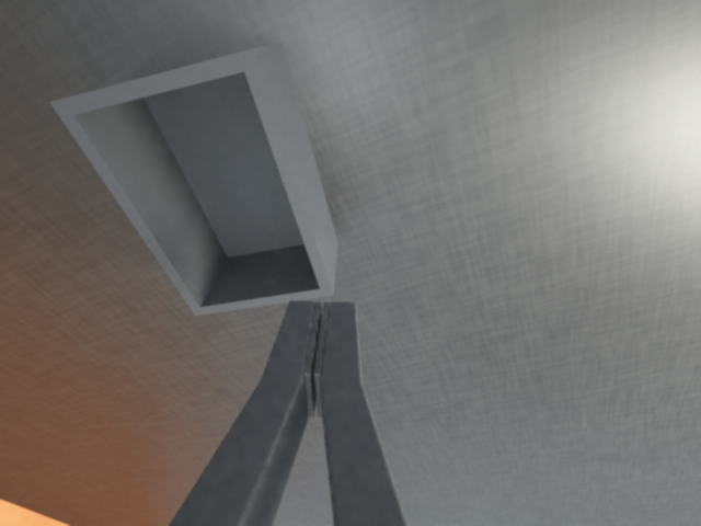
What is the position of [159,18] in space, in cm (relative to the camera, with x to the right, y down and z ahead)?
(-6.9, -8.8, 11.9)

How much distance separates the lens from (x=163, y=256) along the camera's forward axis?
0.130 meters

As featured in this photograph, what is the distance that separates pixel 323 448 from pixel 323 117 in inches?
11.51

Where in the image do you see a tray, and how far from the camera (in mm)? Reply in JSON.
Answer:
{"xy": [216, 178], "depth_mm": 151}

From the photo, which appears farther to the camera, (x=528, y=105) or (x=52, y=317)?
(x=52, y=317)

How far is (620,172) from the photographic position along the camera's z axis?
149mm

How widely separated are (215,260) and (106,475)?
1.167ft

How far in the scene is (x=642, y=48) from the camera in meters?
0.121

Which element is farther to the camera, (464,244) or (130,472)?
(130,472)

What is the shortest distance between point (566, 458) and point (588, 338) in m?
0.177

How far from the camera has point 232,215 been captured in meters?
0.162

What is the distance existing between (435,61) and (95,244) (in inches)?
7.48

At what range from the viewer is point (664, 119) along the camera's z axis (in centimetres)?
13.6

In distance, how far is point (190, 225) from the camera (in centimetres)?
14.8

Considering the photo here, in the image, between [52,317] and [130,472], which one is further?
[130,472]

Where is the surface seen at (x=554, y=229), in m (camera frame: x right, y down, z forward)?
(0.104, -0.017, 0.167)

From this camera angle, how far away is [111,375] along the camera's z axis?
0.247 metres

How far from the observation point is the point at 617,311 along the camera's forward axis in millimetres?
199
